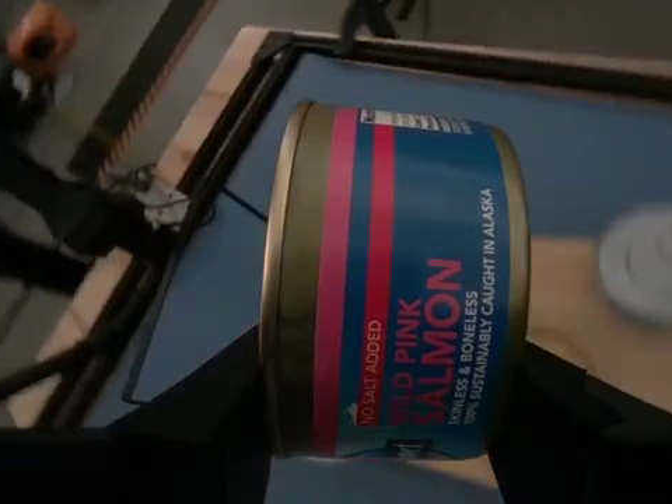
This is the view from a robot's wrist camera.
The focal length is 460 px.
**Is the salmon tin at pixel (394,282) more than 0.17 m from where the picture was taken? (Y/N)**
N

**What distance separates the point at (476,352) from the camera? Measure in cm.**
About 7.5 cm.

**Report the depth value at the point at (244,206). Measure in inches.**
I'd estimate 24.5 in.

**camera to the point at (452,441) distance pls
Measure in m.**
Approximately 0.084 m.

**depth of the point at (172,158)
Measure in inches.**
Approximately 28.6 in.

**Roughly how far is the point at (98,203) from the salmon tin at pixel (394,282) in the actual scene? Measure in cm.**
That's roughly 54.9 cm.

